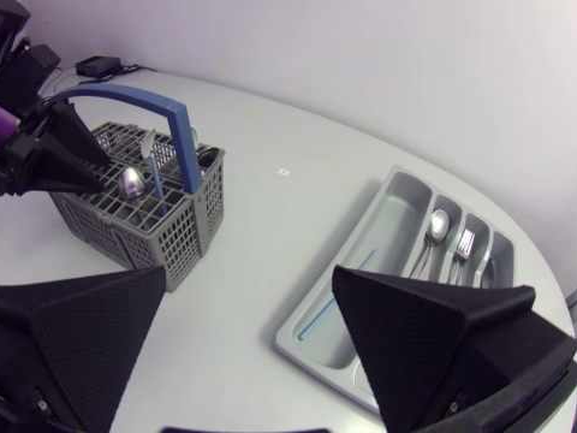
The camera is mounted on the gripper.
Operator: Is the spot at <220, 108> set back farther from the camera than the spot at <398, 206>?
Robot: Yes.
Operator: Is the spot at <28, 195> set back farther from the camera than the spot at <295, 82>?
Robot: No.
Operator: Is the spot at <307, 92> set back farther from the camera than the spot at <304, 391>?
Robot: Yes.
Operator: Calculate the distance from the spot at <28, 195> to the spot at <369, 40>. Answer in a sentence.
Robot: Between the spot at <28, 195> and the spot at <369, 40>, the distance is 0.793 m.
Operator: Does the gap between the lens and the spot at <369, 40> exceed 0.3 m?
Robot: Yes.
